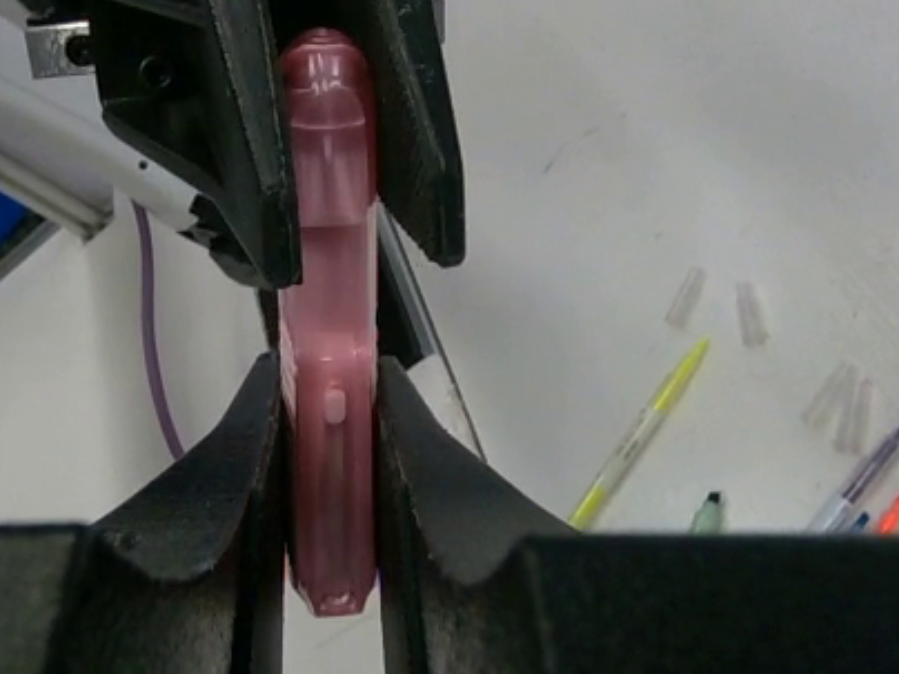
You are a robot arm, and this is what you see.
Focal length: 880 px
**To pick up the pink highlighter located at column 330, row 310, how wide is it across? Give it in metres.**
0.012 m

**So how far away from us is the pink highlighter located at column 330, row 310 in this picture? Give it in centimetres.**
11.1 cm

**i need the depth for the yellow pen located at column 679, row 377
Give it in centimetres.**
44.5 cm

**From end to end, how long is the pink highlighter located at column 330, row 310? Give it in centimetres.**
7.8 cm

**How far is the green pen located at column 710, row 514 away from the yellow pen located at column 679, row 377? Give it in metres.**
0.071 m

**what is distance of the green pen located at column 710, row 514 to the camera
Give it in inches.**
15.9 in

